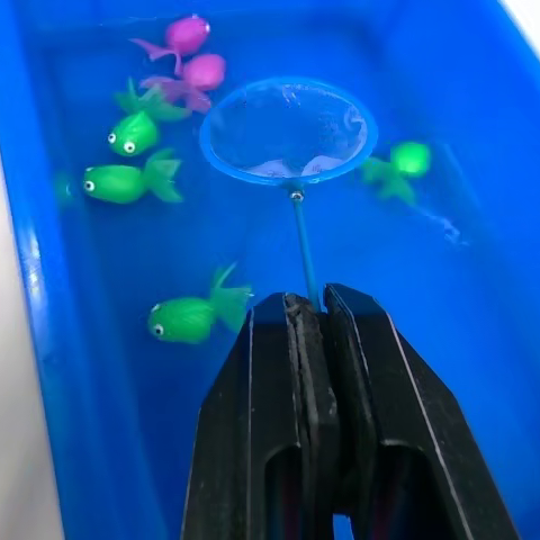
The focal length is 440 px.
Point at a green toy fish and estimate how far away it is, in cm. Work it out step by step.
Pixel: (120, 185)
Edge pixels: (84, 177), (174, 175)
Size in the image = sqrt((174 - 84)^2 + (177 - 175)^2) = 90 px
Physical size ≈ 3.7 cm
Depth = focal length * physical size / size in the image = 440 * 3.7 / 90 = 18.1 cm
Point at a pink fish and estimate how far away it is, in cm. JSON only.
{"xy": [186, 34], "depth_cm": 21.2}
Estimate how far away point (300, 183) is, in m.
0.17
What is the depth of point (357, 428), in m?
0.06
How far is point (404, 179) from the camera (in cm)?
22.6
